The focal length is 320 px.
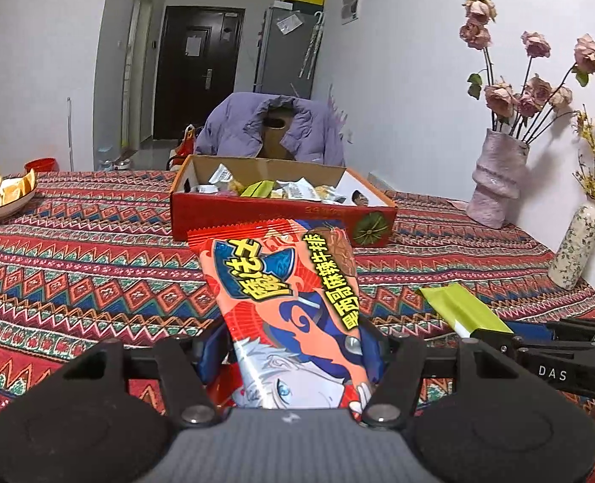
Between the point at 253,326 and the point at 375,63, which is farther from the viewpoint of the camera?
the point at 375,63

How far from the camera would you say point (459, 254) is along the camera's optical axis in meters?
0.510

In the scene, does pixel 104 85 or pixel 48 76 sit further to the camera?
pixel 104 85

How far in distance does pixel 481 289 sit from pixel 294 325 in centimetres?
40.2

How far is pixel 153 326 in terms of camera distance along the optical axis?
0.882ft

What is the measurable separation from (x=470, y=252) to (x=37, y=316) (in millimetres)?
664

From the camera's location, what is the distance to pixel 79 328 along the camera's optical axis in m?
0.239

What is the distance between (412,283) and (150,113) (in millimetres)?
4734

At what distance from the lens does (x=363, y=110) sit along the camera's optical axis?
5.780 feet

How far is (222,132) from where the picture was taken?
1234 mm

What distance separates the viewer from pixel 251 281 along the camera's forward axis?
0.488 ft

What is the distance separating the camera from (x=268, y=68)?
2.682 metres

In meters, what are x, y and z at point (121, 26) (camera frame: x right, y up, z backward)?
(-1.707, 2.105, -2.198)

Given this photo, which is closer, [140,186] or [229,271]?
[229,271]

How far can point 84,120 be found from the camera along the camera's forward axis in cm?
211.9

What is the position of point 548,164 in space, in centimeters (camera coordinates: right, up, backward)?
(64.8, 20.0, -60.7)

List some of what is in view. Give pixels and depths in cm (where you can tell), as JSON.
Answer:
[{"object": "green packet", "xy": [459, 311], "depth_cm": 23.8}, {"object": "small speckled vase", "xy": [574, 250]}, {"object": "open red cardboard box", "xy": [277, 212]}]

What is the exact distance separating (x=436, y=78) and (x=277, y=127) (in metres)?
0.703
